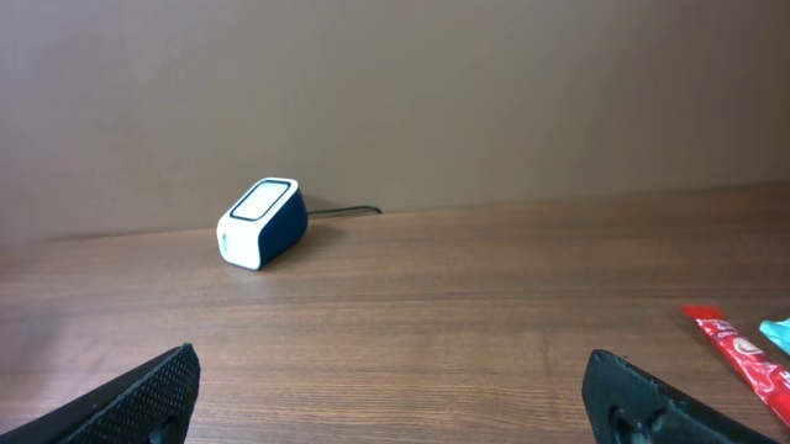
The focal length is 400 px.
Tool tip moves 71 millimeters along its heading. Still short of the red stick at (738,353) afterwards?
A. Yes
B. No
A
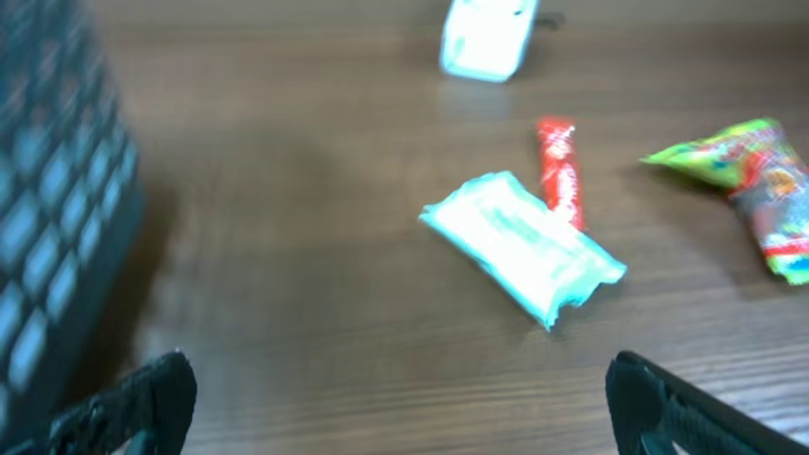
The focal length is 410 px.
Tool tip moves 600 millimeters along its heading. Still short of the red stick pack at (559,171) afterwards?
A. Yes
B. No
B
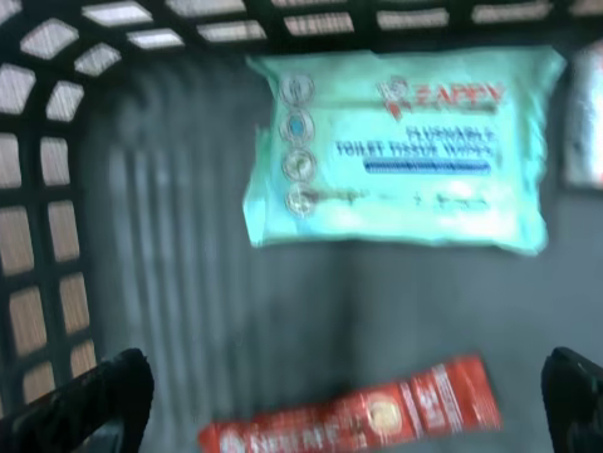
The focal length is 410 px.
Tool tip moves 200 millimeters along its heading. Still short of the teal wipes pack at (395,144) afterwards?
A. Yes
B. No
B
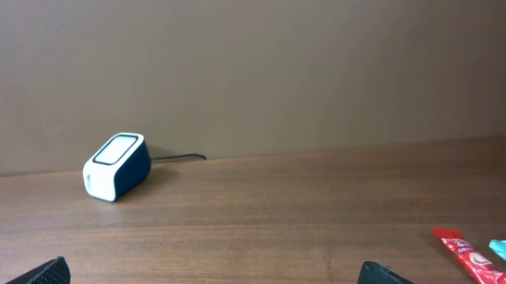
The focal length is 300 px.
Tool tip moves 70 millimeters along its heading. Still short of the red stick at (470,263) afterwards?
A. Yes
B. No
A
